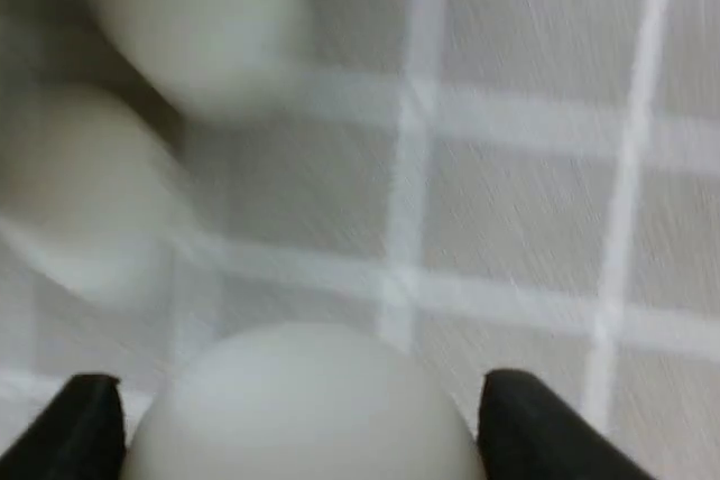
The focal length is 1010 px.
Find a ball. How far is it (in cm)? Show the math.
Position in the image: (305, 463)
Endpoints: (130, 448), (474, 448)
Apparent span = 474 - 130 = 344 px
Real span ≈ 3.5 cm
Depth = focal length × real span / apparent span = 1010 × 3.5 / 344 = 10.3 cm
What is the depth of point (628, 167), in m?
0.232
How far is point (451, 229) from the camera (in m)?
0.240
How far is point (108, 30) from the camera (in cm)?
24.0
